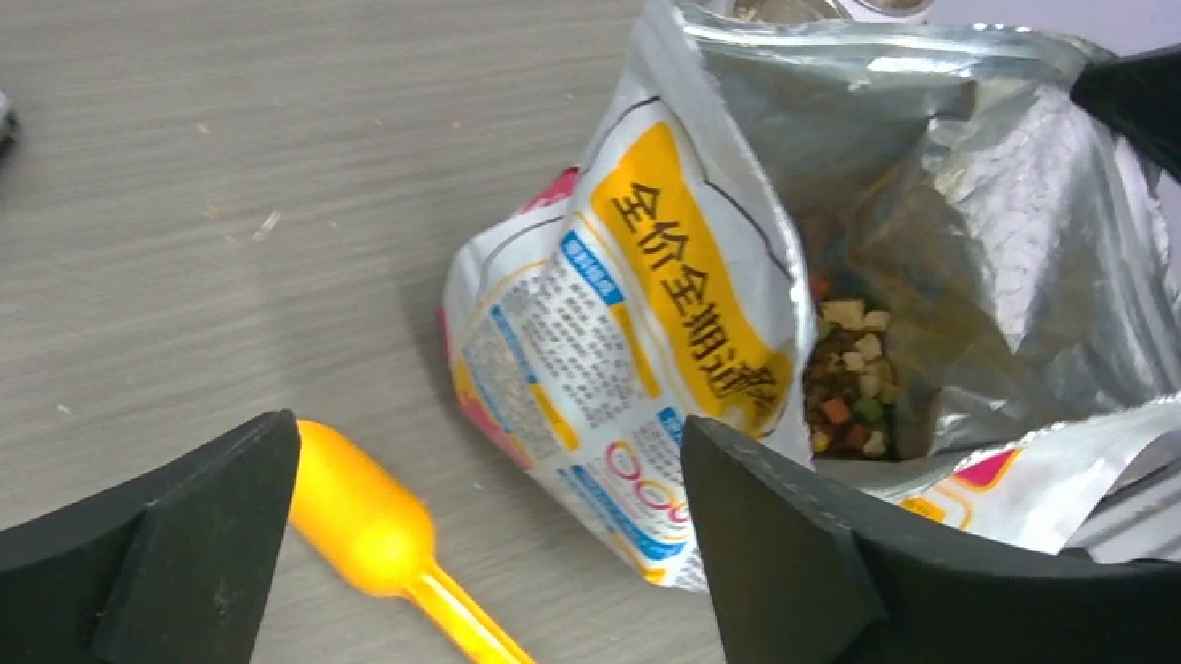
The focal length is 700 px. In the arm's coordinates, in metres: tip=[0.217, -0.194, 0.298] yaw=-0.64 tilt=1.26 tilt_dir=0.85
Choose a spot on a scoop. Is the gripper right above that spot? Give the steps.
Scoop: pixel (360, 518)
Going straight down, the gripper lands at: (368, 547)
Offset right in the image ≈ -0.004 m
Offset up in the image ≈ 0.014 m
Image right, in the arm's axes = (cos(yaw), sin(yaw)) = (cos(-0.64), sin(-0.64)) = (0.802, -0.597)
Image up, in the arm's axes = (-sin(yaw), cos(yaw)) = (0.597, 0.802)
Move = offset right × image right + offset up × image up = -0.004 × (0.802, -0.597) + 0.014 × (0.597, 0.802) = (0.005, 0.014) m
New position = tip + move = (0.217, -0.194) + (0.005, 0.014) = (0.222, -0.180) m
Distance to move = √(0.005² + 0.014²) = 0.015 m
Lined up (within 0.02 m)? 0.015 < 0.02, so yes
